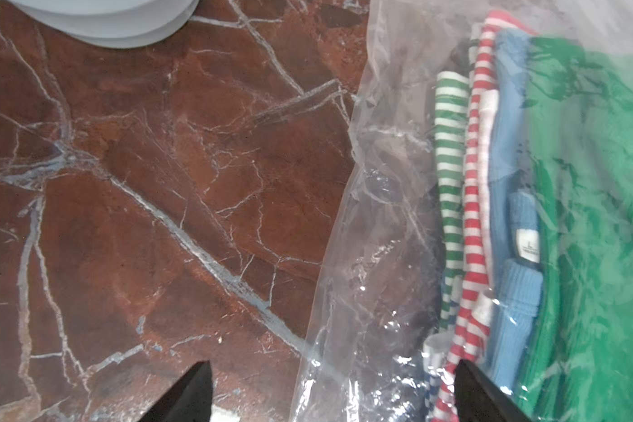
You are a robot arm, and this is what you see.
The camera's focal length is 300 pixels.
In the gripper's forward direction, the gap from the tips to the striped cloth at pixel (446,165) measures 0.112 m.
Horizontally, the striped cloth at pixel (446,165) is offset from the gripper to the right.
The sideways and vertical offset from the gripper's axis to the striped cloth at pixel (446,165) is 0.070 m right and 0.025 m up.
